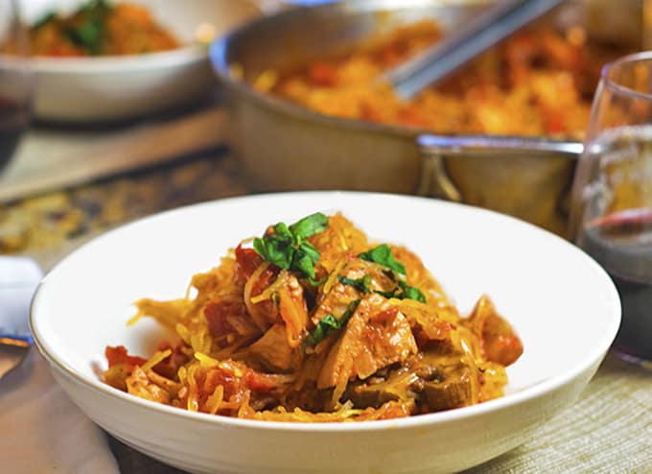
Q1. The rim of white bowl at <341, 425> — real length?
[A] 20.9 cm
[B] 38.3 cm
A1. A

Q2. For a 1 cm opening, is the chopped basil garnish at <292, 245> narrow enough?
[A] Yes
[B] No
A2. B

Q3. I'd like the distance from the camera to the chicken piece at <368, 343>.
[A] 129.4 cm
[B] 85.6 cm
[C] 195.6 cm
[D] 56.7 cm
A3. D

Q4. checking depth order, the pan handle at <477, 149> or the rim of white bowl at <341, 425> nearer the camera?
[A] the rim of white bowl
[B] the pan handle
A4. A

